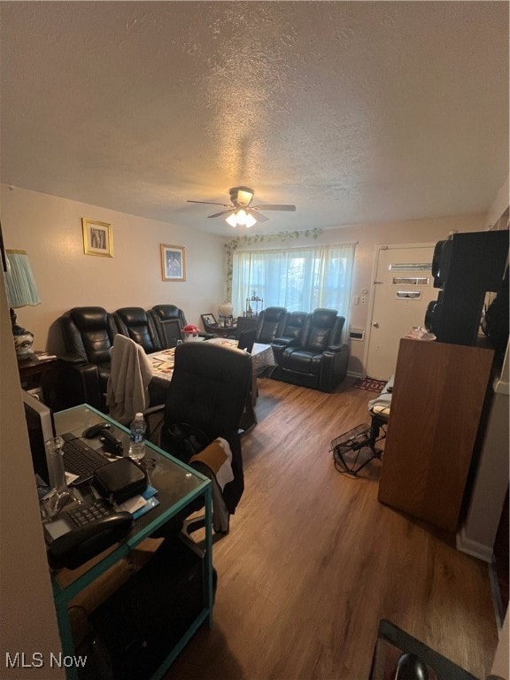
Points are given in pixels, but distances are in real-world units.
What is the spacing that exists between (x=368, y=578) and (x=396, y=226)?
4018 millimetres

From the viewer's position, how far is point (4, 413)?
1.67 ft

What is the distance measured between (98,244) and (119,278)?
1.62 feet

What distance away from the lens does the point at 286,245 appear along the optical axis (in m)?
4.82

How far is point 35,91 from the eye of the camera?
1.36 metres

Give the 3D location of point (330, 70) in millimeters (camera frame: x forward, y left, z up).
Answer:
(1179, -332, 1184)

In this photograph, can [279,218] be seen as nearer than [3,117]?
No

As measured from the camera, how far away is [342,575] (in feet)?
4.66

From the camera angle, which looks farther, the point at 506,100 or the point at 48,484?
the point at 506,100

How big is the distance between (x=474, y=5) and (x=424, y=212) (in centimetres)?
281

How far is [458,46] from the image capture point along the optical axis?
1039 millimetres

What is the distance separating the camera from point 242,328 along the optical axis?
13.1 ft

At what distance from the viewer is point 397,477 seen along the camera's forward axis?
1.80 metres

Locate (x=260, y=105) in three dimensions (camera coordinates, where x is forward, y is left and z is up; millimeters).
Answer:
(1435, -31, 1251)

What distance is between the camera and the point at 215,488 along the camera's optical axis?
51.1 inches

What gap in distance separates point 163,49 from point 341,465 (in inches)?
110

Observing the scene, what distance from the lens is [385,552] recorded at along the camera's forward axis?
1.55m

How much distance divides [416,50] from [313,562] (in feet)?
7.99

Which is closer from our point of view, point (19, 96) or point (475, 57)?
point (475, 57)

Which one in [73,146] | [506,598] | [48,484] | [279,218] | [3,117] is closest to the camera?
[48,484]

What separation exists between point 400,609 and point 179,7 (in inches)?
104

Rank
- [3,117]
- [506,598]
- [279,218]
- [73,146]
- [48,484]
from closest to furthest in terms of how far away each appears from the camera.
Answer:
1. [48,484]
2. [506,598]
3. [3,117]
4. [73,146]
5. [279,218]

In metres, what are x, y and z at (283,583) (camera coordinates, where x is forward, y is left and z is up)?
(1.38, -0.15, -1.25)
